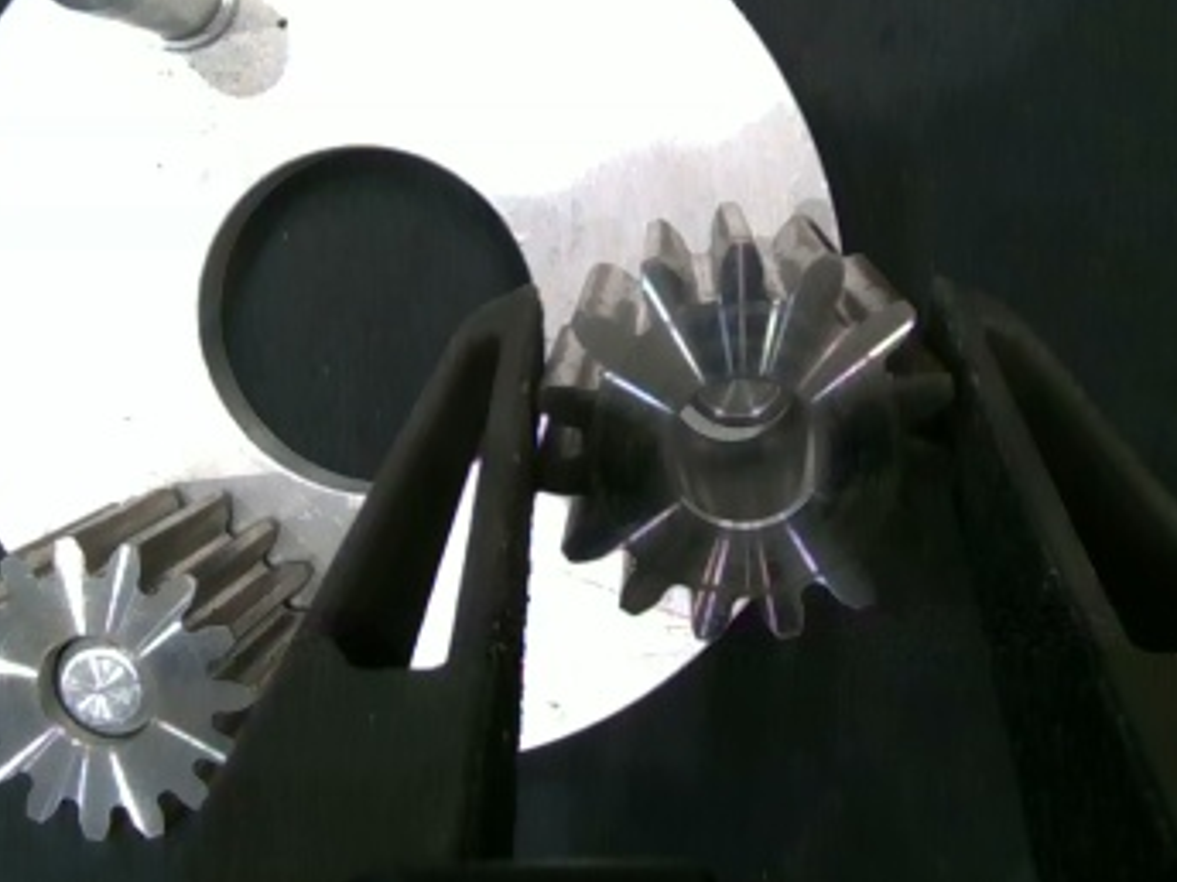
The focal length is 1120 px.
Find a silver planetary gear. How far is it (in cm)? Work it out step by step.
Pixel: (131, 617)
Opposite edges: (28, 807), (185, 503)
Size in the image = sqrt((185 - 28)**2 + (807 - 503)**2) = 342 px
Physical size ~ 4.4 cm
Distance from the camera = focal length * physical size / size in the image = 1120 * 4.4 / 342 = 14.4 cm
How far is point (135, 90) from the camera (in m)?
0.158
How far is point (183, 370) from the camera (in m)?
0.164
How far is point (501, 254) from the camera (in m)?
0.164
